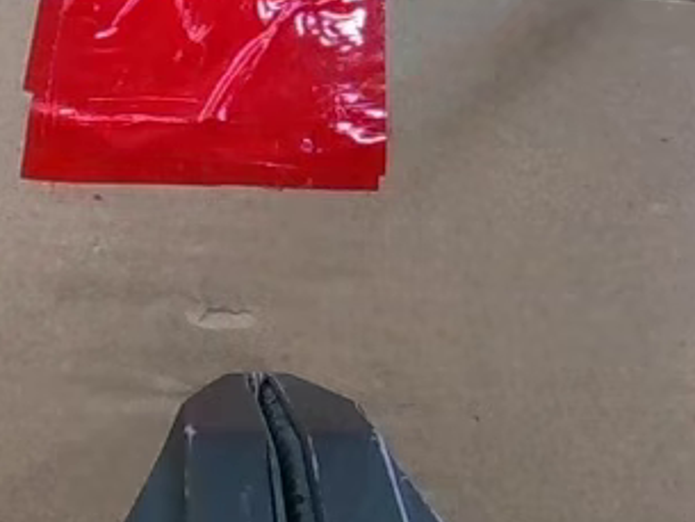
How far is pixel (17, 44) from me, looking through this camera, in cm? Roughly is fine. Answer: 12cm or so.
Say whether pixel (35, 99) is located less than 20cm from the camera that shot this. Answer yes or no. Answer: yes
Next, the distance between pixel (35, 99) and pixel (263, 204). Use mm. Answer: I'd say 34mm.
